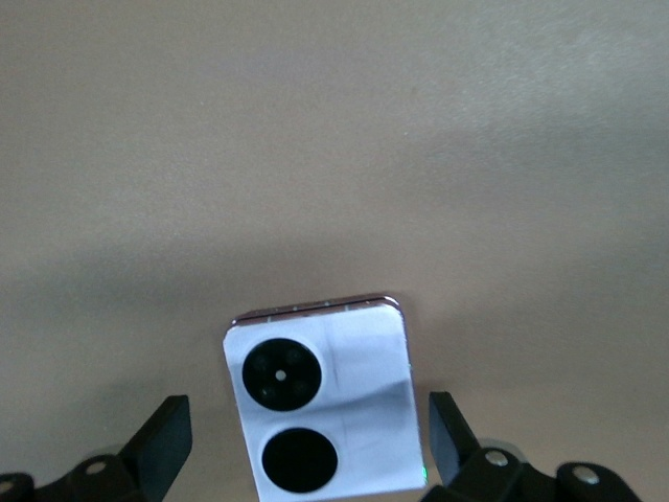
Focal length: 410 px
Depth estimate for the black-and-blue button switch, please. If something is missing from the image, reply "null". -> null
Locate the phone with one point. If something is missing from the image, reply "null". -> (320, 409)
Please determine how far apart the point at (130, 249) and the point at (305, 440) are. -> Straight line: 10.9 centimeters.
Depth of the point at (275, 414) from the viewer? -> I'd estimate 16.3 centimeters.
